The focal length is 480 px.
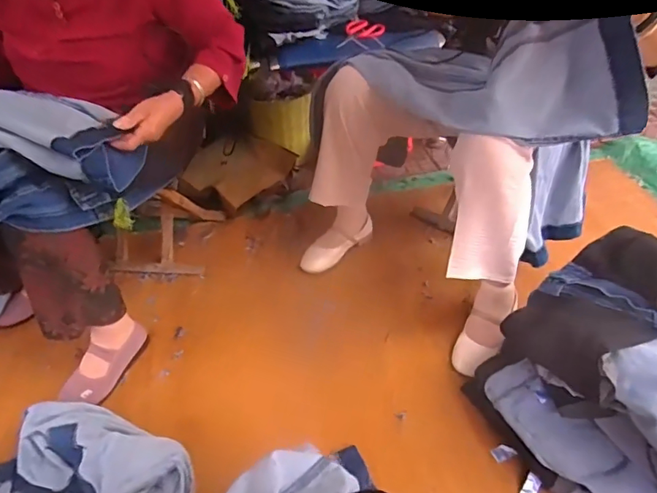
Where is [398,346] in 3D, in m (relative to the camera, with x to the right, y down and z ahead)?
(0.158, 0.226, 1.088)

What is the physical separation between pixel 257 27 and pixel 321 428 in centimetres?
97.8

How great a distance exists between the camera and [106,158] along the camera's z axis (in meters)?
0.791

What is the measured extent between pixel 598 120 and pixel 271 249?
0.818m

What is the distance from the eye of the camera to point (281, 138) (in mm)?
1489

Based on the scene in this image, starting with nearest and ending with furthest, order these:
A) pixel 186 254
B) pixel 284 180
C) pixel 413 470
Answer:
pixel 413 470, pixel 186 254, pixel 284 180

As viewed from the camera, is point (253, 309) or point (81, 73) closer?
point (81, 73)

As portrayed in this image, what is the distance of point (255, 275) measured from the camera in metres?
1.257

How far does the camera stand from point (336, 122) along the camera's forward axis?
3.367 feet

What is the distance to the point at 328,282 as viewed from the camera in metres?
1.207

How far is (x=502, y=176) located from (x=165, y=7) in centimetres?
67.7

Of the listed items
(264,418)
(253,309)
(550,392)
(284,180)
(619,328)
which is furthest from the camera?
(284,180)

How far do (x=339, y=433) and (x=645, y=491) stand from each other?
20.87 inches

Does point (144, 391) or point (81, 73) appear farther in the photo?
point (144, 391)

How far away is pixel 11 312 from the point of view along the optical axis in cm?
115.8

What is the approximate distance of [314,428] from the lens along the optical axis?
101.9cm

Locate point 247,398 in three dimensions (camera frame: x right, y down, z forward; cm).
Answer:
(-17.8, 33.6, 107.0)

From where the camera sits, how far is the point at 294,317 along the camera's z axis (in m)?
1.162

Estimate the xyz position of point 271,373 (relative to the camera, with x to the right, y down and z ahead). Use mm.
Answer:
(-128, 288, 1095)

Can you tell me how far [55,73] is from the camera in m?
0.915

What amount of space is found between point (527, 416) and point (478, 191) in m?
0.405

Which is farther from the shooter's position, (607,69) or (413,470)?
(413,470)

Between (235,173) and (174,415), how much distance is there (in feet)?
2.294
